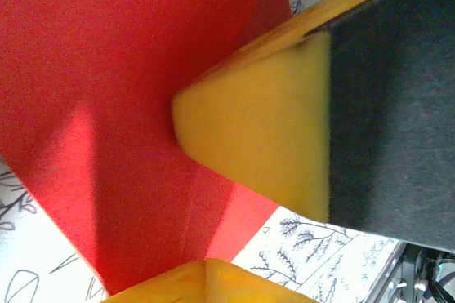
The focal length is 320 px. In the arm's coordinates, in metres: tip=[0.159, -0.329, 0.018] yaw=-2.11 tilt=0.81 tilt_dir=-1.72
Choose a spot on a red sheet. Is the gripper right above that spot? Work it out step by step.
Red sheet: at (100, 86)
Going straight down, the gripper lands at: (196, 270)
Gap right in the picture ≈ -0.028 m
Gap up in the picture ≈ 0.054 m
Picture right, in the arm's axes = (cos(yaw), sin(yaw)) = (cos(-2.11), sin(-2.11)) = (-0.513, -0.858)
Picture up, in the arm's axes = (-sin(yaw), cos(yaw)) = (0.858, -0.513)
Move = gap right × picture right + gap up × picture up = -0.028 × (-0.513, -0.858) + 0.054 × (0.858, -0.513) = (0.061, -0.004) m
New position = tip + move = (0.159, -0.329) + (0.061, -0.004) = (0.220, -0.333) m
Length of the move = √(0.061² + (-0.004)²) = 0.061 m
Lined up (within 0.02 m)? 0.061 ≥ 0.02, so no
